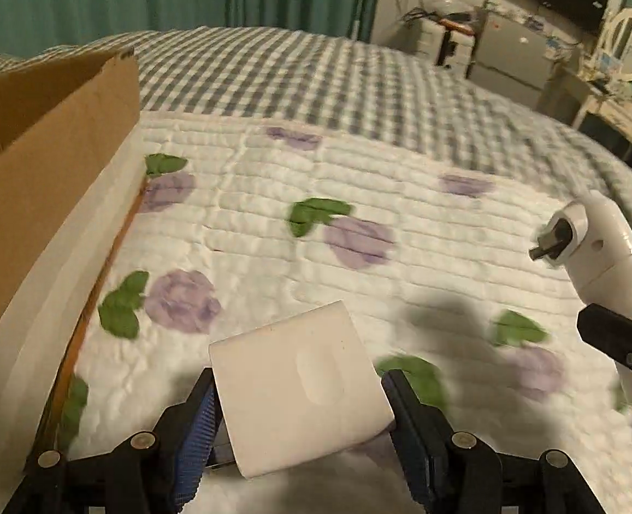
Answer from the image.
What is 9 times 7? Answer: It's 63
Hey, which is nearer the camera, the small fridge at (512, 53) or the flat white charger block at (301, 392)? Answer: The flat white charger block
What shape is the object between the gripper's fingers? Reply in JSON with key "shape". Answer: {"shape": "rectangular block"}
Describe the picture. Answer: A black gripper holds a white block above a floral quilt on a bed, with a cardboard box at the left and a white device at the right.
